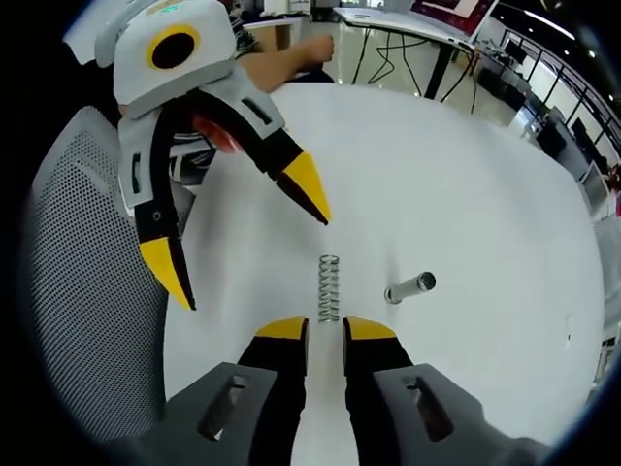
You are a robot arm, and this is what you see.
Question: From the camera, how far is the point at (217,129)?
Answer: approx. 5.5in

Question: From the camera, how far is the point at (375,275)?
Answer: approx. 6.3in

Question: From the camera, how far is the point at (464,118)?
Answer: approx. 11.3in

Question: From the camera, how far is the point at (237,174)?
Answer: approx. 8.3in

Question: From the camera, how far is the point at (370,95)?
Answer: approx. 11.5in

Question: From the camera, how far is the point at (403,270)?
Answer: approx. 6.4in

